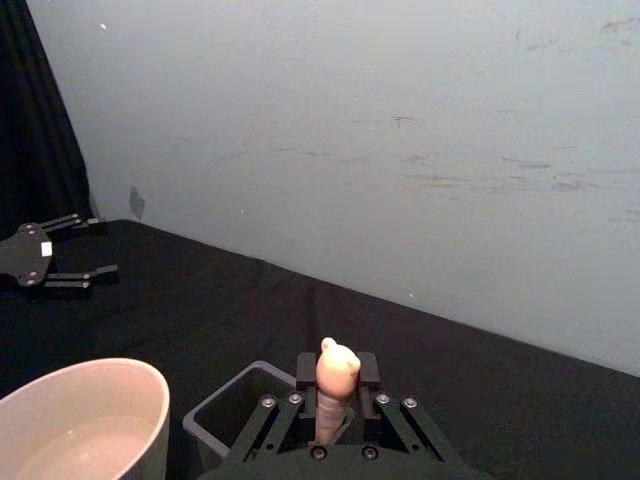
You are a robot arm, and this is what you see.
Looking at this photo, is the point at [537, 374] or the point at [585, 65] farther from where the picture was taken?
point at [537, 374]

What's the distance from my viewpoint to the point at [47, 421]? I need it in cm. Just the number.
29.0

Tell me how far into the scene the point at [410, 21] sits, measured from the camera. I need it in cm. Just the number.
36.5

For this photo, is the point at [71, 192] or the point at [460, 374] closer to the camera?
point at [460, 374]

For this image, determine the depth of the point at [595, 283]. I need it in cm. Just the number.
34.7

How far from the point at [585, 65] is the point at [537, 374]? I need it in cm. Just the number.
26.5

